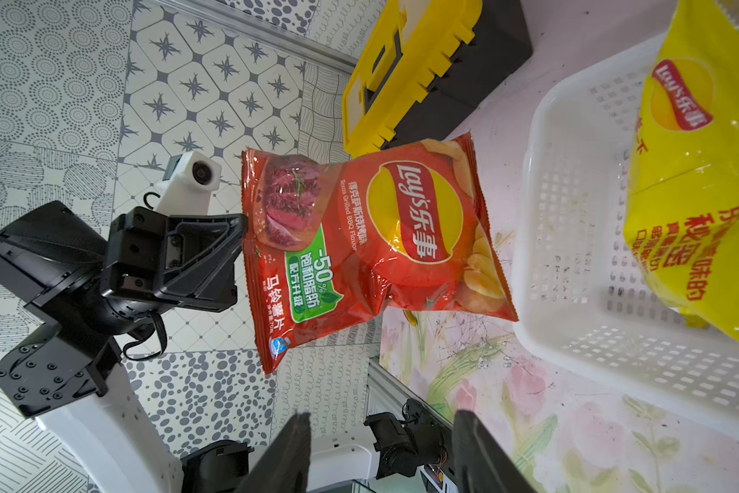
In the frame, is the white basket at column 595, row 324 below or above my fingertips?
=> Above
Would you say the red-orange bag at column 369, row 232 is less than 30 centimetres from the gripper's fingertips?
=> Yes
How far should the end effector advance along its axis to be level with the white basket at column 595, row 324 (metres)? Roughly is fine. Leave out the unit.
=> 0.21
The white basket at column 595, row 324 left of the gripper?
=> No
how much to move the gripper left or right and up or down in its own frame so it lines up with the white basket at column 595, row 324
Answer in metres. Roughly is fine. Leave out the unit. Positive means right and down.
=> (0.24, 0.12)
